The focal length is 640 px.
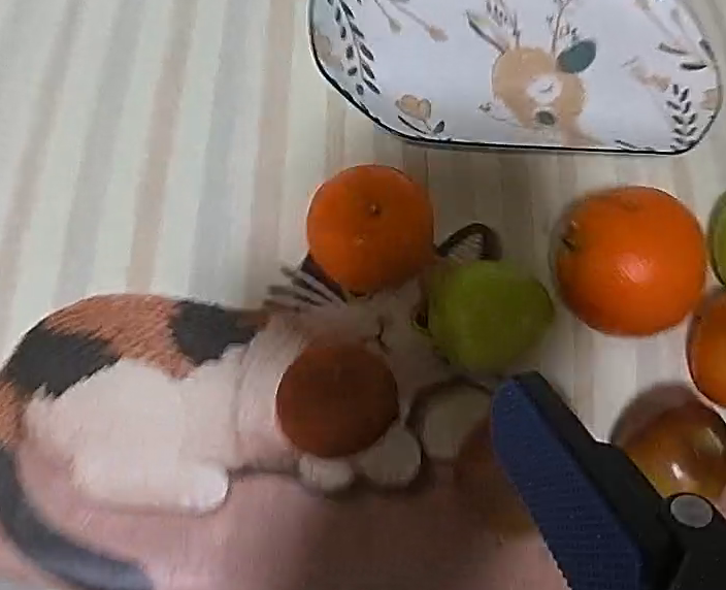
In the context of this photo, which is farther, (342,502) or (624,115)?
(624,115)

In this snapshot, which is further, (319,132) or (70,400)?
(319,132)

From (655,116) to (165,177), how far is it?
0.305 m

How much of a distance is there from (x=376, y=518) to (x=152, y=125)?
0.248 metres

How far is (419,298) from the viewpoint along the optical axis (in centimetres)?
32.9

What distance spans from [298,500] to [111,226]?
0.576 feet

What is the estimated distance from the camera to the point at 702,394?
1.061 feet

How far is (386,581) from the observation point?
291 mm

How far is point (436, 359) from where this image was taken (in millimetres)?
322

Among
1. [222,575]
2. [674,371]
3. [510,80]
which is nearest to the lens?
[222,575]

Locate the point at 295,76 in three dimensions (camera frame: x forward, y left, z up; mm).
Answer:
(357, 38, 128)

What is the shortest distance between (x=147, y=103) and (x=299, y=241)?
0.410ft

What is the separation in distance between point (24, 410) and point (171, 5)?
0.267m

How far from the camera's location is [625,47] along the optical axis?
38.1 centimetres

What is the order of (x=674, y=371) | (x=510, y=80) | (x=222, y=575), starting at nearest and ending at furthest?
(x=222, y=575) < (x=674, y=371) < (x=510, y=80)

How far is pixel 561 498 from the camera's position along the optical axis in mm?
97

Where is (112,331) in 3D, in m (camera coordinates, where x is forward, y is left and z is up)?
(0.308, 0.127, -0.021)

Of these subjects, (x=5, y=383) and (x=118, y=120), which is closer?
(x=5, y=383)

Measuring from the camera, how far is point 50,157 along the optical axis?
0.329 meters

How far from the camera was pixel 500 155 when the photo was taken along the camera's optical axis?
356 millimetres

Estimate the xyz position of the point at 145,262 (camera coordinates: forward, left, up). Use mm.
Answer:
(320, 114, 16)

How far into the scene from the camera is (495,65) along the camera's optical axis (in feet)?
1.199
